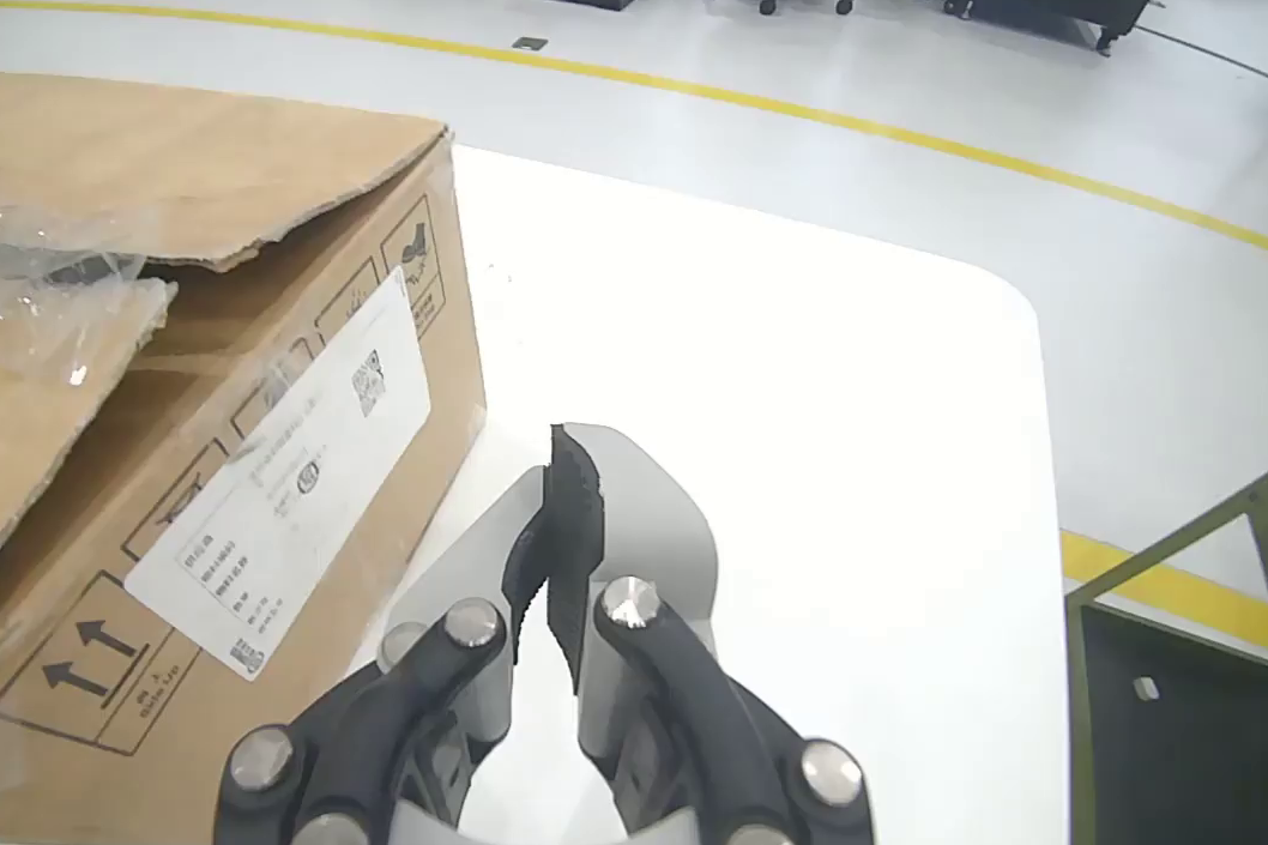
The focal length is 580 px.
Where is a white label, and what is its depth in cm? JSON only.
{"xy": [281, 470], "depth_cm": 17.1}
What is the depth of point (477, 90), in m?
1.873
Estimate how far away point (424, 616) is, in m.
0.093
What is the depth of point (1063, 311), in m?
1.352
